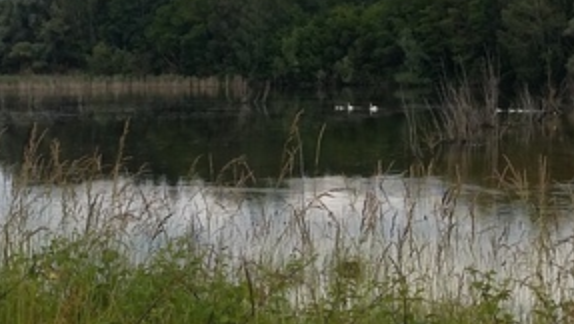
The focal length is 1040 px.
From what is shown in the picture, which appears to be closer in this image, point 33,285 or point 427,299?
point 33,285

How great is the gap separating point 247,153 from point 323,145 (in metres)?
3.85

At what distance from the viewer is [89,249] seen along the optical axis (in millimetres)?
6702

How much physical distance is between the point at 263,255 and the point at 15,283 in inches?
121

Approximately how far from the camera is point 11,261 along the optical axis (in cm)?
664

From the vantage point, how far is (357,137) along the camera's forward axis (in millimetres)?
38557

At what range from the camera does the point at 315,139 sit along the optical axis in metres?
36.8

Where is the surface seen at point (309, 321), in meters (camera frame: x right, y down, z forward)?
(0.12, 0.87, 5.81)

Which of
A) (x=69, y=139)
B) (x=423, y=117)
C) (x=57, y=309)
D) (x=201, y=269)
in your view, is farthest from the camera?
(x=423, y=117)

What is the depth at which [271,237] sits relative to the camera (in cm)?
1126

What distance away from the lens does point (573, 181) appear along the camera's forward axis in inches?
920

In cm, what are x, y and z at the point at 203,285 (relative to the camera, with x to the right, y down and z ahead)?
(-49, 72, 618)

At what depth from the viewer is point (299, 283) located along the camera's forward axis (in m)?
6.19

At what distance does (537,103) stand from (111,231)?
59717mm

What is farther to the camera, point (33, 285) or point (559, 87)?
point (559, 87)

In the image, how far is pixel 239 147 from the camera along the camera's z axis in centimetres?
3358

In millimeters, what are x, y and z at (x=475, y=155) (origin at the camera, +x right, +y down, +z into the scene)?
(5628, -215, 30969)

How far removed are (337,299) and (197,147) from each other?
28.3 meters

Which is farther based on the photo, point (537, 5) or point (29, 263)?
point (537, 5)

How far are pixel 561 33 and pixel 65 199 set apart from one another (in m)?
74.2

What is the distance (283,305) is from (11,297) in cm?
148

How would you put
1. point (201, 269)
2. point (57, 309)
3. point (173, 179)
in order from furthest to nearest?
point (173, 179) > point (201, 269) > point (57, 309)

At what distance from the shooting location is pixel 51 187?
820 centimetres
